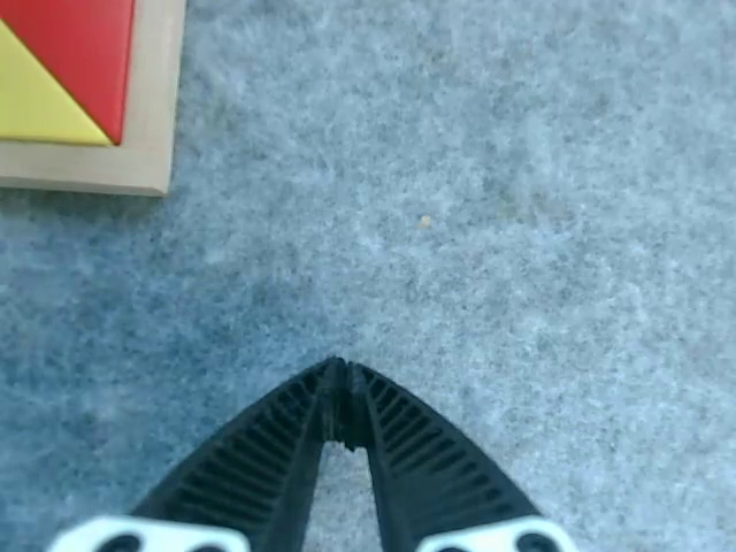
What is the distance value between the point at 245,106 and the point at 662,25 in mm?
122

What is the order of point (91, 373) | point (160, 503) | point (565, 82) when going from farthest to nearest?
point (565, 82) > point (91, 373) > point (160, 503)

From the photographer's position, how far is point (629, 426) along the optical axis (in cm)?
13.7

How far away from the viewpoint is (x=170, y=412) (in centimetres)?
12.6

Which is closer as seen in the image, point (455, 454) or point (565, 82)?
point (455, 454)

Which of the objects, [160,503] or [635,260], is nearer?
[160,503]

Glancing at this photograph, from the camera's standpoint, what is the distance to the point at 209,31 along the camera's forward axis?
0.138 meters

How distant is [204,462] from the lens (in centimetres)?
8.9

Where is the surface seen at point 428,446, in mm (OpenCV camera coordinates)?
(9, 31, 96)

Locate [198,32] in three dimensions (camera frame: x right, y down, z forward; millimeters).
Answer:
(-49, -65, 138)

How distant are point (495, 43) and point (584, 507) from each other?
12.7cm

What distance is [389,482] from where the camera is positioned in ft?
0.288

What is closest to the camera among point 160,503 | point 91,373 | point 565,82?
point 160,503

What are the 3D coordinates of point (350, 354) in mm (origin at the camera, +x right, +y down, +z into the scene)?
(-8, 20, 132)

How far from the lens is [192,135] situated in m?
0.135

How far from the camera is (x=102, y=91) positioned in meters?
0.123

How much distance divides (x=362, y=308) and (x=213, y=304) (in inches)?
1.48

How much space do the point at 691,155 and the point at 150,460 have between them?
6.49 inches

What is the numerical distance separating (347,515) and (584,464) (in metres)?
0.062

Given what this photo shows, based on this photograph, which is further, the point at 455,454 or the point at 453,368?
the point at 453,368

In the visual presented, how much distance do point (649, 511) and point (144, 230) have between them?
0.148 metres

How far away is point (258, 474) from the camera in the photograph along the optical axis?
0.089 meters

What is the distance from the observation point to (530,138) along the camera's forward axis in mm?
143
